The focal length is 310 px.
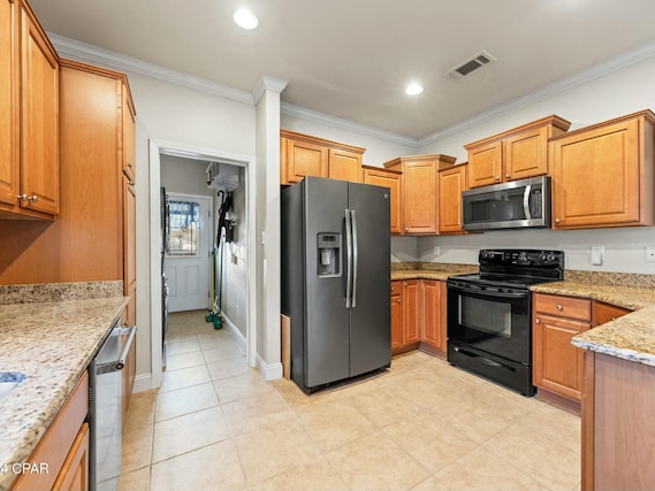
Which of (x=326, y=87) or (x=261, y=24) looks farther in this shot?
(x=326, y=87)

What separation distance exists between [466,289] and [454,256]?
988mm

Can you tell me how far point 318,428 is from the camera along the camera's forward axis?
2058 millimetres

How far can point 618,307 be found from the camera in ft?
6.31

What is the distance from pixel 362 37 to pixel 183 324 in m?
4.34

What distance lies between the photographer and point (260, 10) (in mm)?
1987

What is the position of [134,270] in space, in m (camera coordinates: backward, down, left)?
(-2.44, 0.20, 1.52)

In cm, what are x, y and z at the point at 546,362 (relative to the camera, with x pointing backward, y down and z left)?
(-231, 90, -168)

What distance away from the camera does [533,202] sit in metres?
2.61

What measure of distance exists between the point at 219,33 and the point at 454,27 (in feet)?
5.40

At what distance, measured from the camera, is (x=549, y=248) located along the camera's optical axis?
112 inches

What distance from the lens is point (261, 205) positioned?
290cm

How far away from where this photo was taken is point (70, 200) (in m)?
1.90

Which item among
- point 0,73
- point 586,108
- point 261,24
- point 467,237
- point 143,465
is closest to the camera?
point 0,73

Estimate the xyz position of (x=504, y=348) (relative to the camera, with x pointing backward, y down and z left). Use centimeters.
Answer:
(-257, 88, -150)

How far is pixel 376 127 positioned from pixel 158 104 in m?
2.43

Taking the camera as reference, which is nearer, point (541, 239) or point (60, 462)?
point (60, 462)

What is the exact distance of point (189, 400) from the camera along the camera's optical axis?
244 centimetres

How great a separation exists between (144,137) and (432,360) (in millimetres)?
3441

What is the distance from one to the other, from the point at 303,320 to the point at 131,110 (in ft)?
6.83

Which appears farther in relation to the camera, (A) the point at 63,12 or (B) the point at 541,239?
(B) the point at 541,239

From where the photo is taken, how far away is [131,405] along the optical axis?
2.39 meters

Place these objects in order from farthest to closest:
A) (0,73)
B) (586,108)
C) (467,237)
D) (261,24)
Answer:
(467,237)
(586,108)
(261,24)
(0,73)
